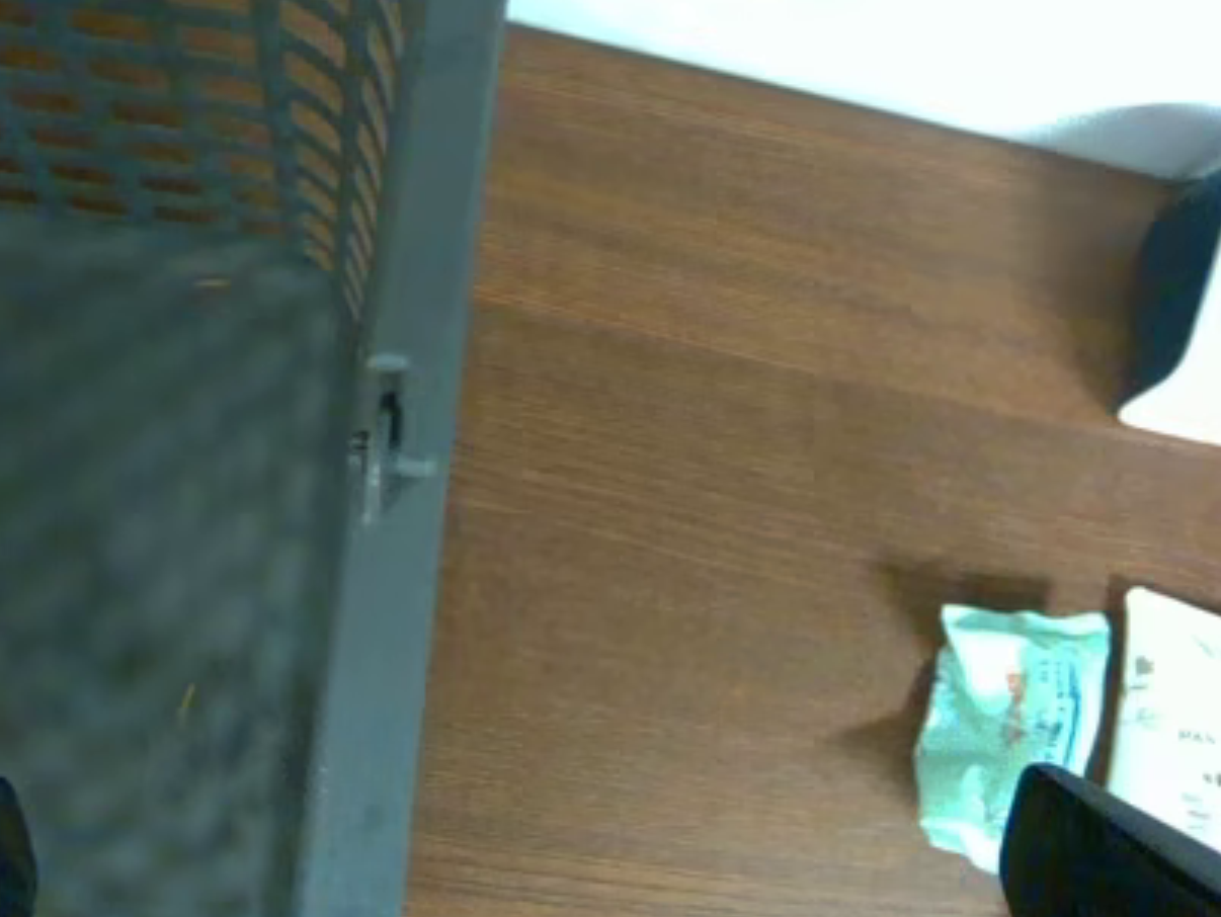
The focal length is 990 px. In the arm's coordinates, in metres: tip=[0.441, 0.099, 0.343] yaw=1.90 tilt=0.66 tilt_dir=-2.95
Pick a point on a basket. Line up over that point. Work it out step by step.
Basket: at (19, 189)
Where the gripper would land: (437, 708)
Offset right in the image ~ -0.185 m
Offset up in the image ~ 0.214 m
Image right, in the arm's axes = (cos(yaw), sin(yaw)) = (cos(1.90), sin(1.90)) = (-0.323, 0.946)
Image up, in the arm's axes = (-sin(yaw), cos(yaw)) = (-0.946, -0.323)
Move = offset right * image right + offset up * image up = -0.185 * (-0.323, 0.946) + 0.214 * (-0.946, -0.323) = (-0.143, -0.244) m
New position = tip + move = (0.441, 0.099) + (-0.143, -0.244) = (0.298, -0.145) m
Length of the move = sqrt((-0.143)**2 + (-0.244)**2) = 0.283 m
Lined up before moving (within 0.02 m)? 0.283 >= 0.02, so no
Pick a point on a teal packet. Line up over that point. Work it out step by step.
Teal packet: at (1025, 660)
Where the gripper would land: (437, 708)
Offset right in the image ~ 0.261 m
Offset up in the image ~ 0.024 m
Image right, in the arm's axes = (cos(yaw), sin(yaw)) = (cos(1.90), sin(1.90)) = (-0.323, 0.946)
Image up, in the arm's axes = (-sin(yaw), cos(yaw)) = (-0.946, -0.323)
Move = offset right * image right + offset up * image up = 0.261 * (-0.323, 0.946) + 0.024 * (-0.946, -0.323) = (-0.107, 0.239) m
New position = tip + move = (0.441, 0.099) + (-0.107, 0.239) = (0.334, 0.338) m
Length of the move = sqrt((-0.107)**2 + 0.239**2) = 0.262 m
Lined up before moving (within 0.02 m)? 0.262 >= 0.02, so no
